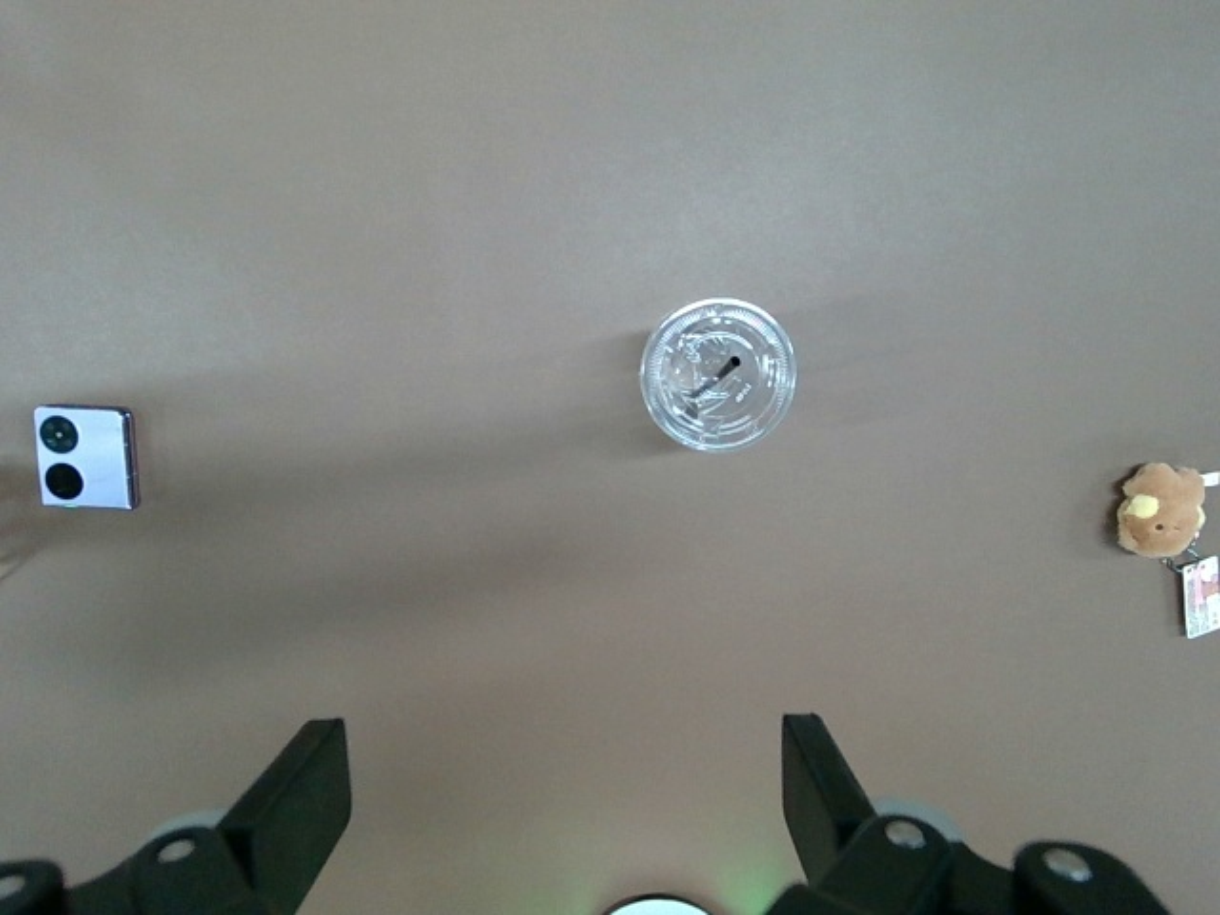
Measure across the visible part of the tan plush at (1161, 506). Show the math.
Physical span: about 7.9 cm
Endpoints: (1161, 464), (1161, 557)
Span in the image = 557 - 464 = 93 px
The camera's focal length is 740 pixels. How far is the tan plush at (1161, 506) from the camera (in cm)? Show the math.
Depth = focal length * physical span / span in the image = 740 * 7.9 / 93 = 62.9 cm
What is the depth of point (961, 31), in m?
0.552
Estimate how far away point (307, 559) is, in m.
0.642
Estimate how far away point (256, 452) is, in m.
0.624
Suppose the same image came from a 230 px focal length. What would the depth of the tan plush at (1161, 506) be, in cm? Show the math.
Depth = focal length * physical span / span in the image = 230 * 7.9 / 93 = 19.5 cm
